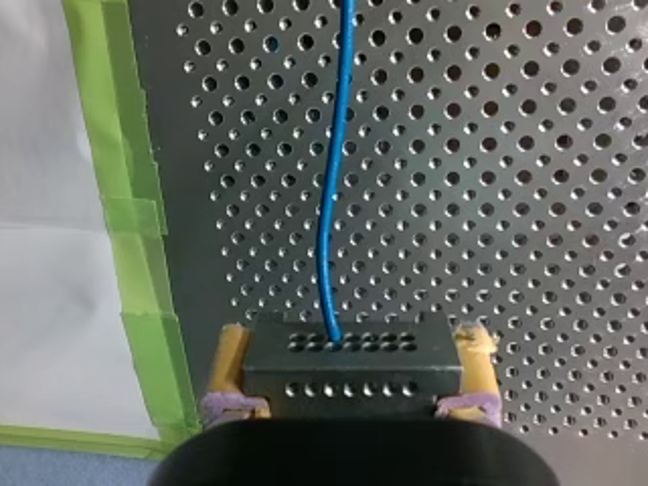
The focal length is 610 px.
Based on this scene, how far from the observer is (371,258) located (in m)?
0.387

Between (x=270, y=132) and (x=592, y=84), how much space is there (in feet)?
0.575

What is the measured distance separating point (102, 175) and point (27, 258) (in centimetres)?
9.9

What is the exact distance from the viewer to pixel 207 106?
35.4 cm

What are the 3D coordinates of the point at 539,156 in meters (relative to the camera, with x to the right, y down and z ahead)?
(0.117, -0.047, 0.330)

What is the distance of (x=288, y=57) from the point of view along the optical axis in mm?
333

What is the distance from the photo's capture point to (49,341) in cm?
47.0

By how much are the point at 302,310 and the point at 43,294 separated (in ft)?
0.628

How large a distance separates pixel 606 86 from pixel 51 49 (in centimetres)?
30.7

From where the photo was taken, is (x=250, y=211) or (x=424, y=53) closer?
(x=424, y=53)

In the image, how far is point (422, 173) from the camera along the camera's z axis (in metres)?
0.347

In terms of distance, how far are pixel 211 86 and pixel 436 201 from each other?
0.475 feet

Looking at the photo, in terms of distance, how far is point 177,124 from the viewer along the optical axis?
14.34 inches

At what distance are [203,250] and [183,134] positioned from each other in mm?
79

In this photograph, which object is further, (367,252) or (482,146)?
(367,252)

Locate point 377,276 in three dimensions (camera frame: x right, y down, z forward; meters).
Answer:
(0.035, 0.022, 0.395)

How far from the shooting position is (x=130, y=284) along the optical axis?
42.4cm

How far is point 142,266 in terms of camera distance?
0.415 m

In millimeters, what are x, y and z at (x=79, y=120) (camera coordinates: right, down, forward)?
(-148, -74, 380)

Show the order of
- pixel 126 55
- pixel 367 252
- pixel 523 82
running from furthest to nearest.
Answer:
1. pixel 367 252
2. pixel 126 55
3. pixel 523 82

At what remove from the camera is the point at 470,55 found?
31.5 centimetres

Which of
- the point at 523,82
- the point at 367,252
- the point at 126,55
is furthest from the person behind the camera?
the point at 367,252

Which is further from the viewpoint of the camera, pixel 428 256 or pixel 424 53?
pixel 428 256
